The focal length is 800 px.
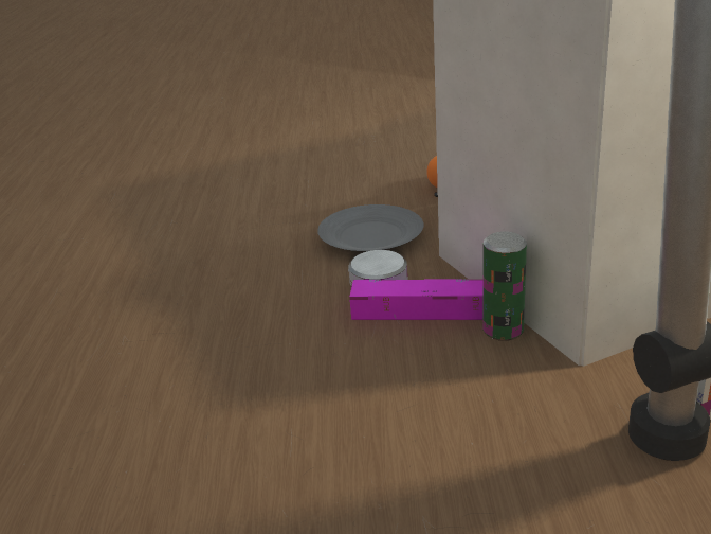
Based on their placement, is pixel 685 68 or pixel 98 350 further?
pixel 98 350

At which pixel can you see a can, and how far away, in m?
(504, 285), 0.979 m

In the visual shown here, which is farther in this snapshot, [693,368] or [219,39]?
[219,39]

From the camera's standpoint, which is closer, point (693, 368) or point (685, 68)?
point (685, 68)

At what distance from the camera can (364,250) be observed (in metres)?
1.23

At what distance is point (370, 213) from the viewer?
1363 mm

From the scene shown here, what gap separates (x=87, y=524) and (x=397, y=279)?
0.52 meters

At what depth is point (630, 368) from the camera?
0.95 meters

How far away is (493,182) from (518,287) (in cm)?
14.5

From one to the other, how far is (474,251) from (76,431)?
56.7cm

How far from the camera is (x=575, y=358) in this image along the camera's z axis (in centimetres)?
96.7

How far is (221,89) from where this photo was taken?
2144 millimetres

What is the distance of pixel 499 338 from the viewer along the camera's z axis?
101.7 cm

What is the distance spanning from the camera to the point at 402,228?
1317mm

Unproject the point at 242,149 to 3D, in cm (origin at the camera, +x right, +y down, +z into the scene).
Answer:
(-24.0, -25.0, 172.0)

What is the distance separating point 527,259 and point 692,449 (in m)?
0.31

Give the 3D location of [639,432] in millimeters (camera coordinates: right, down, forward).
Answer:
(294, 171, 818)

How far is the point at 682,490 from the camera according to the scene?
0.78 meters
